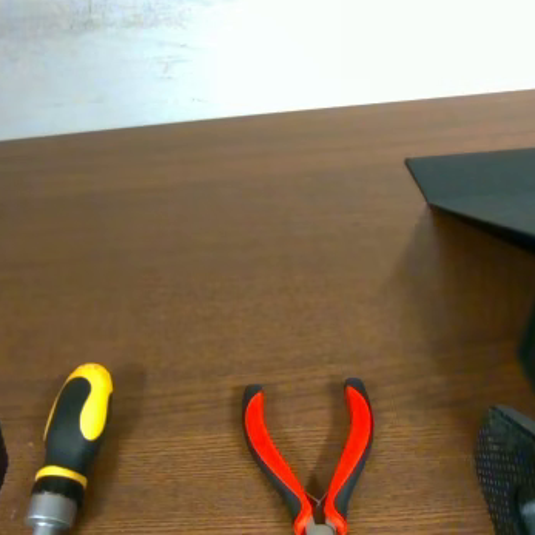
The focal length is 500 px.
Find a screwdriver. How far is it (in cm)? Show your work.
Location: (79, 412)
Edge pixels: (46, 444), (95, 456)
Apparent size = sqrt((95 - 46)^2 + (456 - 444)^2) = 50 px
True size: about 2.4 cm
Depth = focal length * true size / apparent size = 500 * 2.4 / 50 = 24.0 cm
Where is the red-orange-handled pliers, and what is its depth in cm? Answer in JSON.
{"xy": [267, 457], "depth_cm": 24.4}
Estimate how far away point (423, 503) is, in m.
0.233
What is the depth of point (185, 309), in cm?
34.9
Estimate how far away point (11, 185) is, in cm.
51.6
